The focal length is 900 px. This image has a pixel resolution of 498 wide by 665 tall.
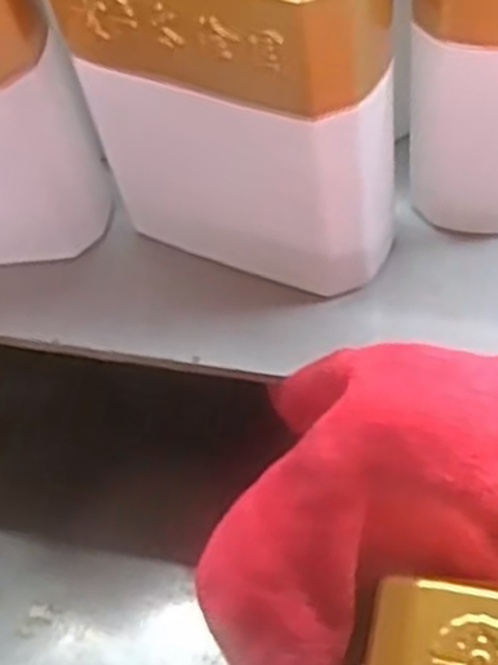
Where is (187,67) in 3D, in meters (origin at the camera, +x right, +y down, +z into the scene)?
(-0.019, -0.082, 0.277)

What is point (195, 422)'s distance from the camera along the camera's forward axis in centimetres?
53.3

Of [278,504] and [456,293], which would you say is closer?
[278,504]

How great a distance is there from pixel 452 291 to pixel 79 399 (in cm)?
24.5

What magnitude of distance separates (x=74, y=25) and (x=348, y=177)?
101 millimetres

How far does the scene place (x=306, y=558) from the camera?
29.9 cm

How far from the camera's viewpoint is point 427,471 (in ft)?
0.91

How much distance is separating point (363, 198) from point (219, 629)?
16.4cm

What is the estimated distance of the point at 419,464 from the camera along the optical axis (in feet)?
0.91

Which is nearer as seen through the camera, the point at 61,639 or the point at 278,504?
the point at 278,504

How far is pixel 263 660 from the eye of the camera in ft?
1.07

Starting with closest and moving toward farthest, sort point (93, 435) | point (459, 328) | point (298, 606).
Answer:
point (298, 606)
point (459, 328)
point (93, 435)

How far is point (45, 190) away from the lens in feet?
1.11

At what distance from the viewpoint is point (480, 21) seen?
0.28m

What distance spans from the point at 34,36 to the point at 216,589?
205 mm

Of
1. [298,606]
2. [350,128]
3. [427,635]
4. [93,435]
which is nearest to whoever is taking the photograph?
[427,635]

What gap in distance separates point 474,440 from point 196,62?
14.3cm

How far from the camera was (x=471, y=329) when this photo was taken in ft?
1.13

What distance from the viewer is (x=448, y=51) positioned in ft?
0.93

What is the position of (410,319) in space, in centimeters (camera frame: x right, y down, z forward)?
(6.3, -0.5, 34.6)

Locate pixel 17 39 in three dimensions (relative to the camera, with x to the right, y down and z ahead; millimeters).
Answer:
(-76, -96, 296)

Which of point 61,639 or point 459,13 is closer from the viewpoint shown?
point 459,13

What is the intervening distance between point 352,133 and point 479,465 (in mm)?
110
